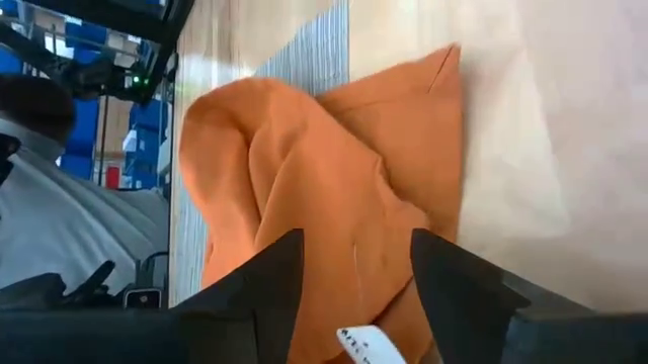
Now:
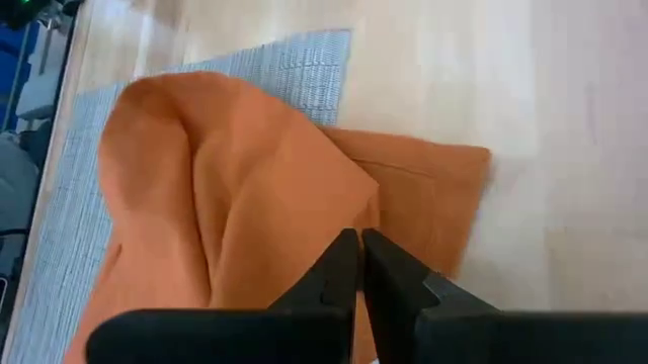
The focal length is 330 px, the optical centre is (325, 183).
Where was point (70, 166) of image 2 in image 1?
[184, 193]
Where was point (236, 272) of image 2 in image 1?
[282, 224]
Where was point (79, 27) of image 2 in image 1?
[177, 91]
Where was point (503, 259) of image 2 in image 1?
[503, 146]
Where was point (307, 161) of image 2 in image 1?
[325, 118]
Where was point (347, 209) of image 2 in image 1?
[359, 146]
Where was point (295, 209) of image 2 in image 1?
[321, 162]
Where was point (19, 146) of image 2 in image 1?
[162, 196]
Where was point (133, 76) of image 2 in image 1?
hidden
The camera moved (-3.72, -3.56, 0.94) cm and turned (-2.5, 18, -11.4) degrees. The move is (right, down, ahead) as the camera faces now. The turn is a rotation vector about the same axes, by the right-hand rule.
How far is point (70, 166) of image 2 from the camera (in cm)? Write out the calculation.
Same point in image 1: (184, 193)
Lens distortion: small
With the camera's turn undone = (184, 193) rotated by (2.5, -18, 11.4) degrees = (40, 133)
Shift in y = 133 - 166 = -33 px
Pixels from centre = 133 - 183 = -50 px
Depth = (focal length × move down - pixels from centre × move ahead) / shift = (330 × (-3.56) - (-50) × 0.94) / (-33) = (-1174.8 - (-47)) / (-33) = -1127.8 / (-33) = 34.2 cm
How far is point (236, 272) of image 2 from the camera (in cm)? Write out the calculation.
Same point in image 1: (282, 224)
Lens distortion: small
With the camera's turn undone = (282, 224) rotated by (2.5, -18, 11.4) degrees = (162, 192)
Shift in y = 192 - 272 = -80 px
Pixels from centre = 192 - 183 = 9 px
Depth = (focal length × move down - pixels from centre × move ahead) / shift = (330 × (-3.56) - 9 × 0.94) / (-80) = (-1174.8 - 8.46) / (-80) = -1183.26 / (-80) = 14.8 cm
